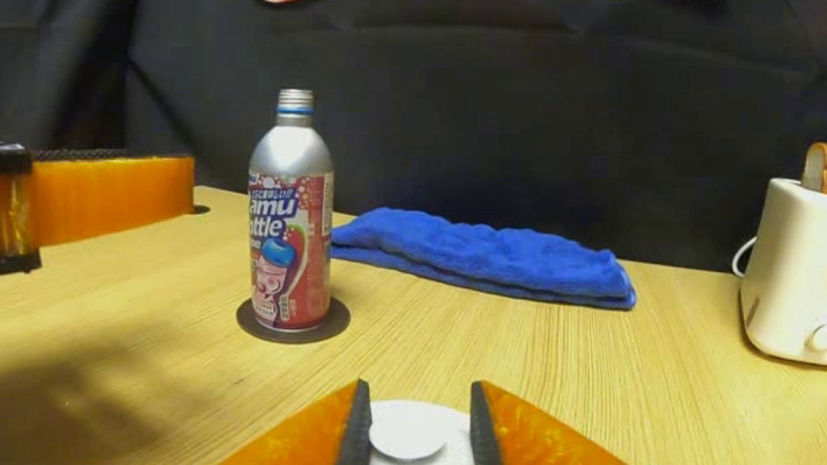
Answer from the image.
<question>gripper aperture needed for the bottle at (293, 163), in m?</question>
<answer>About 0.058 m across.</answer>
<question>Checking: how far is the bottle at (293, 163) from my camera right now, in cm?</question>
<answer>It's about 27.9 cm away.</answer>
